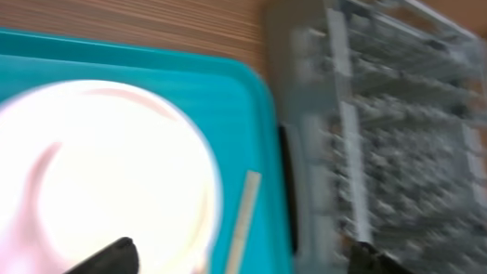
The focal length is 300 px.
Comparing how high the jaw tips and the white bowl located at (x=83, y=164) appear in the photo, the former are lower.
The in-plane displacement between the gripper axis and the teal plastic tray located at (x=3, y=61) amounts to 174 mm left and 32 mm up.
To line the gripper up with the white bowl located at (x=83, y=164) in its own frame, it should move 124 mm left and 43 mm down.
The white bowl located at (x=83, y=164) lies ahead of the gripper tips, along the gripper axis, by 131 mm.
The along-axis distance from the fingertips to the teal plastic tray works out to 150 mm.
